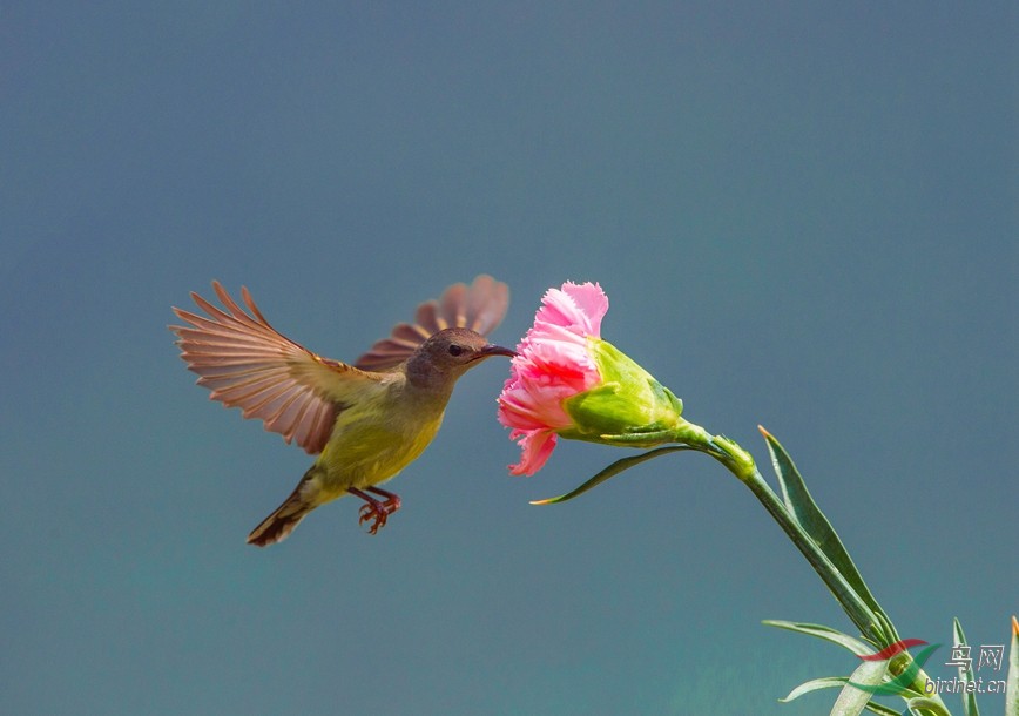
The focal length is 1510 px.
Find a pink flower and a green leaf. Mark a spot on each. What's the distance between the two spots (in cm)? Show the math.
Pink flower: pixel (581, 385), depth ≈ 39.8 cm
Green leaf: pixel (822, 529), depth ≈ 37.9 cm
Gap in the image plane ≈ 7.0 cm
Depth gap = 39.8 − 37.9 = 1.9 cm
Total distance = √(gap in the image plane² + depth gap²) = √(7.0² + 1.9²) = 7.3 cm
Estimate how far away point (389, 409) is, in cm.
56.9
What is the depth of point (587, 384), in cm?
39.8
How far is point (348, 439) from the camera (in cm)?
56.9
